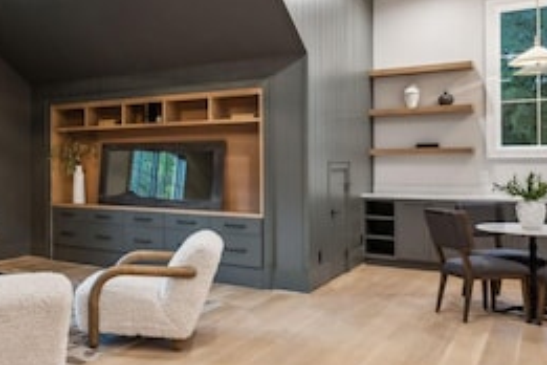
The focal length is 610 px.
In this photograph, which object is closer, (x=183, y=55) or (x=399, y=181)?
(x=183, y=55)

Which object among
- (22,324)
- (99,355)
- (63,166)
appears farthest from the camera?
(63,166)

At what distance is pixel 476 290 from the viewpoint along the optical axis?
632cm

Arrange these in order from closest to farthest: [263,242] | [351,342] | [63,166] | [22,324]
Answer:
[22,324], [351,342], [263,242], [63,166]

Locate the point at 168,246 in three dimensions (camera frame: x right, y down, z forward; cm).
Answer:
(-115, 69, 658)

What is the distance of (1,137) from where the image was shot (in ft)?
23.0

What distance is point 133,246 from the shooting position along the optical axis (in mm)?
6720

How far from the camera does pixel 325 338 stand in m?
4.48

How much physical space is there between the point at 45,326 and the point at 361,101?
5707 mm

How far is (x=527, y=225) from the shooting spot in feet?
17.7

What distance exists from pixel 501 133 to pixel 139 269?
5276 mm

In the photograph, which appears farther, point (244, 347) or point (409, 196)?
point (409, 196)

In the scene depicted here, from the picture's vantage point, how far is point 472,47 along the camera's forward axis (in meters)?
7.78

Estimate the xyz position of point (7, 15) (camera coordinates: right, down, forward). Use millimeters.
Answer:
(-2909, -1847, 6259)

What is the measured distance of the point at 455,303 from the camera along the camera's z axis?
19.0 ft

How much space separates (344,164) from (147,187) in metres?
2.15

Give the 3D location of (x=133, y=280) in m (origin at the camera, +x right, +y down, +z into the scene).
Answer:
(-0.96, 0.66, 4.08)

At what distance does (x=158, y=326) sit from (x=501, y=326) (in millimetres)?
2639

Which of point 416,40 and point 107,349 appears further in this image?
point 416,40

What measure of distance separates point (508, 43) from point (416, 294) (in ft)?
10.8

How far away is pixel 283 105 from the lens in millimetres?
6038

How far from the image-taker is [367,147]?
26.1 ft

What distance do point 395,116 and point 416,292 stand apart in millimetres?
2594
